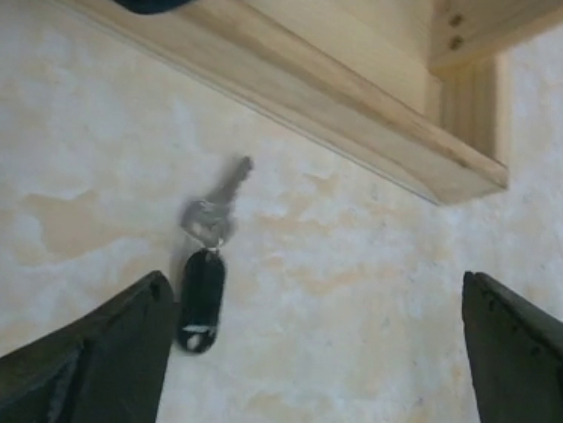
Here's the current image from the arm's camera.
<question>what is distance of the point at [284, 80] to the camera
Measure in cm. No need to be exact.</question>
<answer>Around 29cm.</answer>
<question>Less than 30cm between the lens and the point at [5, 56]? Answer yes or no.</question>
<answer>yes</answer>
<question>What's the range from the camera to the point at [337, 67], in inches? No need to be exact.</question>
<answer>Looks like 12in.</answer>
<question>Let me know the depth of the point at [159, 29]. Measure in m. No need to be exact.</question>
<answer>Close to 0.27m.</answer>
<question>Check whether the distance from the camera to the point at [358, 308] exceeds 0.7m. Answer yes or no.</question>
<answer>no</answer>
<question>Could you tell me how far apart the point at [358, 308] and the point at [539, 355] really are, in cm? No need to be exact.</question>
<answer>Approximately 25cm.</answer>
